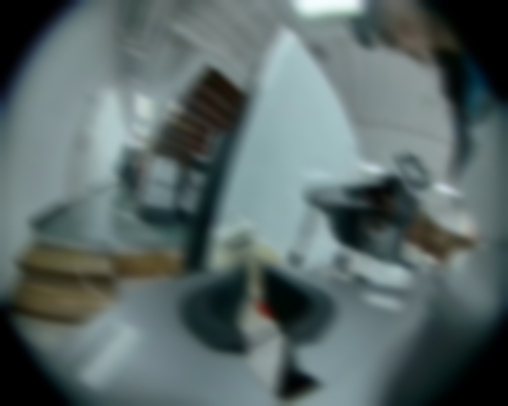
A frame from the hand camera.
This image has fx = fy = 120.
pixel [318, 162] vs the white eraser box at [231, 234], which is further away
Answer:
It would be pixel [318, 162].
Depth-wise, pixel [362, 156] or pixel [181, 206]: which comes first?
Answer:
Pixel [362, 156] is in front.
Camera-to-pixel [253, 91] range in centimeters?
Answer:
Maybe 18.4 cm.
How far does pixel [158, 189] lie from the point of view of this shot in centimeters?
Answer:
Roughly 167.7 cm.
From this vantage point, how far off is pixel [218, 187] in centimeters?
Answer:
Pixel [218, 187] sits about 18.2 cm away.
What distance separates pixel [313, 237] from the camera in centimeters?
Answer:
Approximately 40.9 cm.
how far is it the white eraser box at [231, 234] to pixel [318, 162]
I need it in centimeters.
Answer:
That's roughly 35.0 cm.
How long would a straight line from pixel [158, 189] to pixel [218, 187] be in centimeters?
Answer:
Estimated: 216.6 cm.
